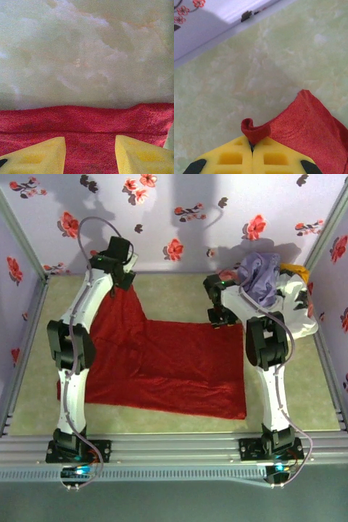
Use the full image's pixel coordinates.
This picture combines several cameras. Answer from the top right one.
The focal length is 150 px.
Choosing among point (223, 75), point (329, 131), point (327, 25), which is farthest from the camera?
point (223, 75)

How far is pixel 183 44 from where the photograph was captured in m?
0.315

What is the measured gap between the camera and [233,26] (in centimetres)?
31.3

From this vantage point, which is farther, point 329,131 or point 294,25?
point 294,25

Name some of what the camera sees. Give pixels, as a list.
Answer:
- red t-shirt (257, 131)

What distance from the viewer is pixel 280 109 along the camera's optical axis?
0.261 metres

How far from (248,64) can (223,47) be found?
71mm

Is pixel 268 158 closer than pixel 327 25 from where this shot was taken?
Yes

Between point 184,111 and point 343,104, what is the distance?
0.311 m

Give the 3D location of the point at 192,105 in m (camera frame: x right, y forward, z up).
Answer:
(-0.149, 0.316, -0.039)

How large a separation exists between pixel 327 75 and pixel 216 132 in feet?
0.752

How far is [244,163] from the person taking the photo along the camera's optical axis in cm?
6.2

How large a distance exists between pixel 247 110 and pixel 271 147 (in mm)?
207

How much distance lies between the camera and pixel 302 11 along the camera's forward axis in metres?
0.268

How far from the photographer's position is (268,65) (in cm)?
27.5

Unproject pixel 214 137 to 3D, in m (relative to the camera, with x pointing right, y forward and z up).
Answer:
(-0.094, 0.292, -0.102)

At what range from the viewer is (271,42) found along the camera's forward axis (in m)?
0.279

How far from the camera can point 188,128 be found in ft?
1.027
